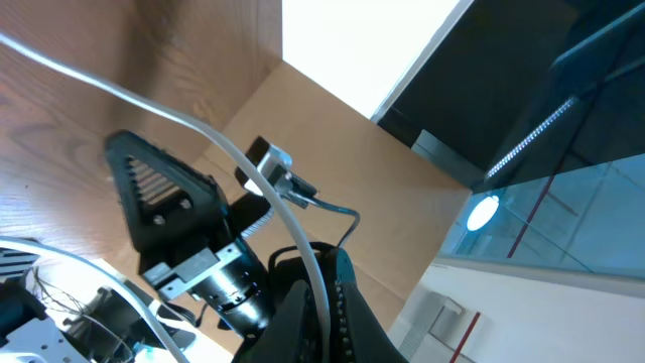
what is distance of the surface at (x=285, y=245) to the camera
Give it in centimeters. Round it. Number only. 98
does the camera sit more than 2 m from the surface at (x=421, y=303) yes
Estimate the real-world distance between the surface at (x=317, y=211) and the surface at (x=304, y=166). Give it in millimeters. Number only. 144
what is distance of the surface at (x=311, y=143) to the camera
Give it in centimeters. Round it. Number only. 104
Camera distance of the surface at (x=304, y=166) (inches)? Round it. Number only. 40
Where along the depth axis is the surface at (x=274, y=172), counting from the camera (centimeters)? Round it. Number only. 26
